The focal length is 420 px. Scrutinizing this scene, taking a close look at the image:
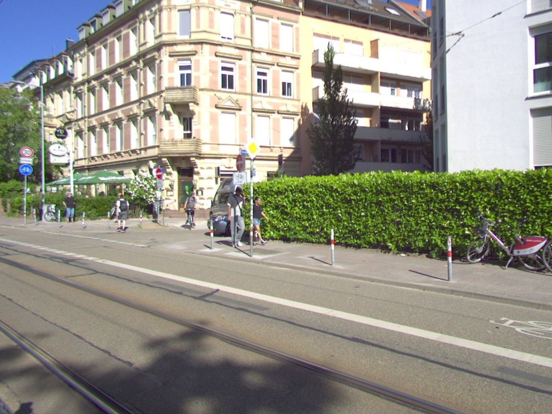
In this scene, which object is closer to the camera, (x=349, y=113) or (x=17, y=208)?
(x=349, y=113)

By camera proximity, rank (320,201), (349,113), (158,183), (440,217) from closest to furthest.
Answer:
(440,217)
(320,201)
(158,183)
(349,113)

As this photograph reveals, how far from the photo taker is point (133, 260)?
11205 millimetres

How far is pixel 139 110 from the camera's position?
32.6m

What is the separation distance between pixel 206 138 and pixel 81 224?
1022 cm

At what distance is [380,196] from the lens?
1053 centimetres

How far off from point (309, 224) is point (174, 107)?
20.2m

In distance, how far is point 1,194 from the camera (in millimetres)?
35304

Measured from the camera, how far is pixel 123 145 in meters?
34.6

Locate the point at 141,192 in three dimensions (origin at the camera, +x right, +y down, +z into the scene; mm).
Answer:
(-9027, -995, 28981)

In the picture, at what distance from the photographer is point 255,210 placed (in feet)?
41.8

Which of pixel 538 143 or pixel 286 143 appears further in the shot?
pixel 286 143

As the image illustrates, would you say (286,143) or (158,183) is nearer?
(158,183)

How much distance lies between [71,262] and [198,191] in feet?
60.6

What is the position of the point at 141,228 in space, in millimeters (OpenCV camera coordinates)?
(-7722, 1146, 24914)

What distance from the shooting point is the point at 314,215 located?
1215cm

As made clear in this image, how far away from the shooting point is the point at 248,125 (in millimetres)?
30307

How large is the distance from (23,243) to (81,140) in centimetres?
2747

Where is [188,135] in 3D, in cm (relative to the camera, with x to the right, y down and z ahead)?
(-619, -495, 3020)

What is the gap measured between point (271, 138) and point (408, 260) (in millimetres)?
22895

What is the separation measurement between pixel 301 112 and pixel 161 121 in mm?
10365

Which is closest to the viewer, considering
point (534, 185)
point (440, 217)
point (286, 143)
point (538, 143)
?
point (534, 185)

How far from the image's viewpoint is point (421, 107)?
35.3m
